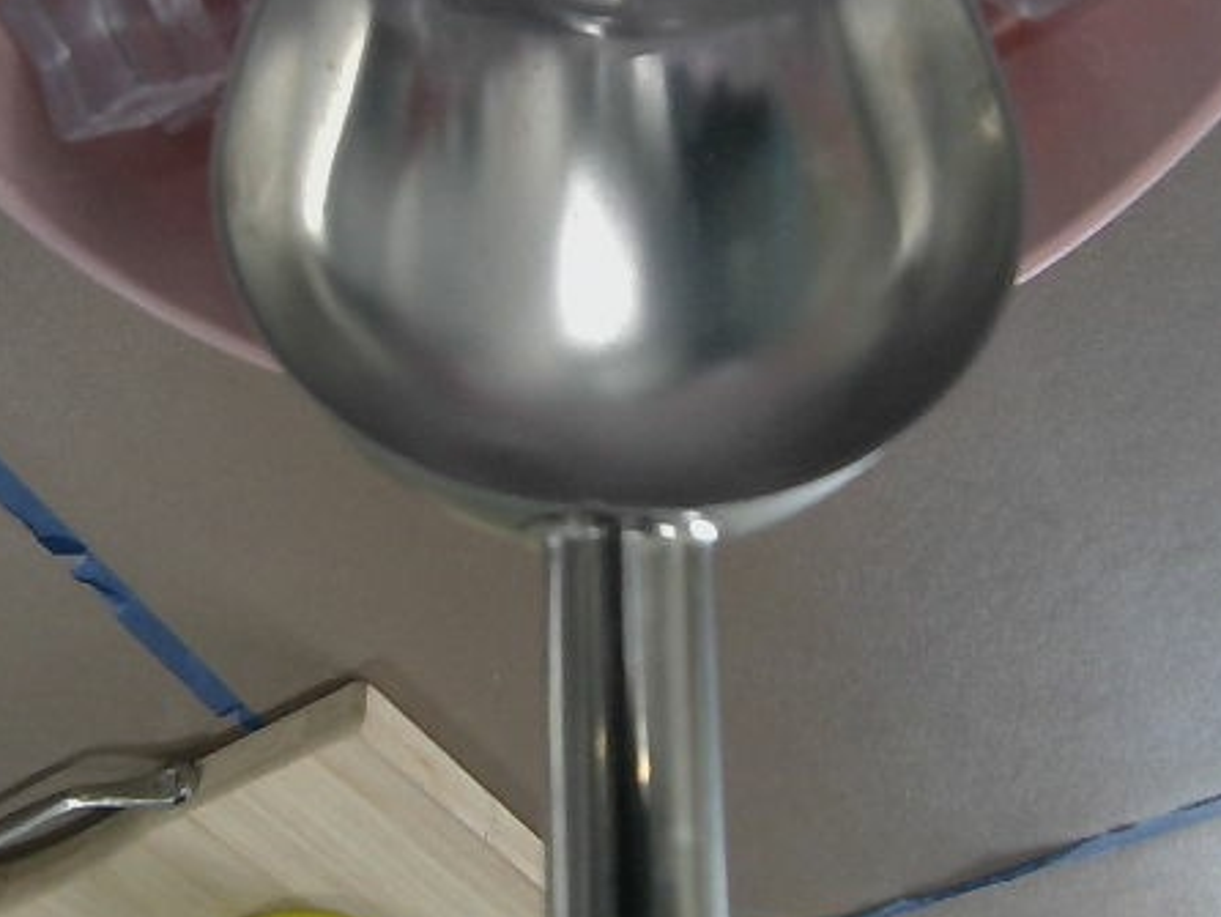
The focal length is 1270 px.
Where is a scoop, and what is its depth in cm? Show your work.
Position in the image: (617, 253)
Opposite edges: (285, 368), (967, 359)
Apparent size = √((967 - 285)² + (368 - 359)²) = 682 px
Physical size ≈ 7.4 cm
Depth = focal length × physical size / apparent size = 1270 × 7.4 / 682 = 13.8 cm
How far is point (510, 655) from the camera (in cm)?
36.6
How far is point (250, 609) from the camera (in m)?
0.353
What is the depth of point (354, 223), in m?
0.142
